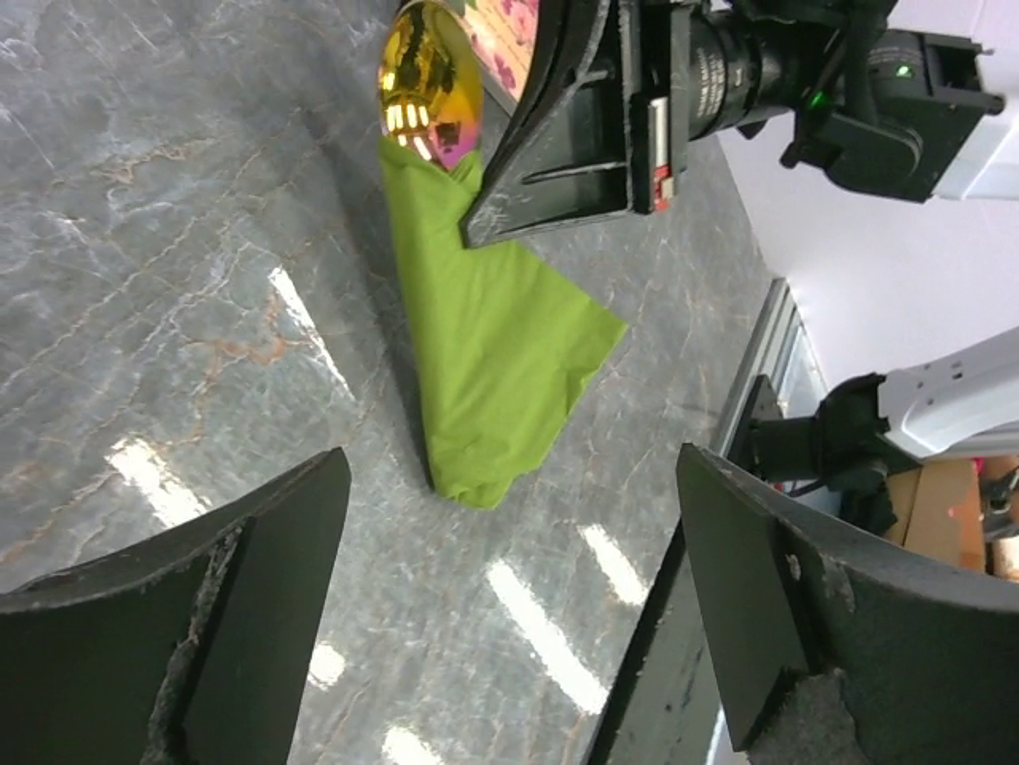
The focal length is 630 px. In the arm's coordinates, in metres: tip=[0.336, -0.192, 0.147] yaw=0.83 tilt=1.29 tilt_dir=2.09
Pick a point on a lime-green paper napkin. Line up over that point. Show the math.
Lime-green paper napkin: at (511, 341)
Spot straight below the gripper: (250, 500)
Gap right in the picture ≈ 0.104 m
Gap up in the picture ≈ 0.082 m
Picture right, in the arm's axes = (cos(yaw), sin(yaw)) = (cos(0.83), sin(0.83)) = (0.675, 0.738)
Picture up, in the arm's axes = (-sin(yaw), cos(yaw)) = (-0.738, 0.675)
Move = gap right × picture right + gap up × picture up = 0.104 × (0.675, 0.738) + 0.082 × (-0.738, 0.675) = (0.010, 0.132) m
Target = tip + move = (0.336, -0.192) + (0.010, 0.132) = (0.346, -0.060) m
Distance to move = √(0.010² + 0.132²) = 0.132 m
Already lined up (within 0.02 m)? 0.132 ≥ 0.02, so no
